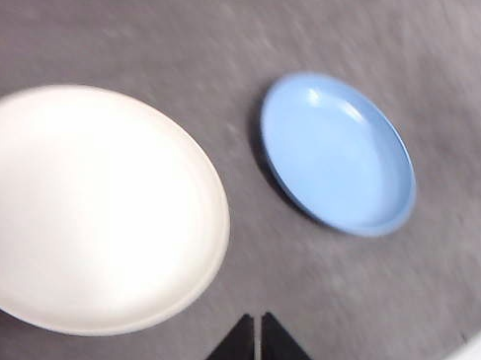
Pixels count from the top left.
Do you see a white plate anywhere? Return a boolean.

true

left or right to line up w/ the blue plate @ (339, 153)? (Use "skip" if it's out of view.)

right

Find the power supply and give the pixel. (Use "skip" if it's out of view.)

skip

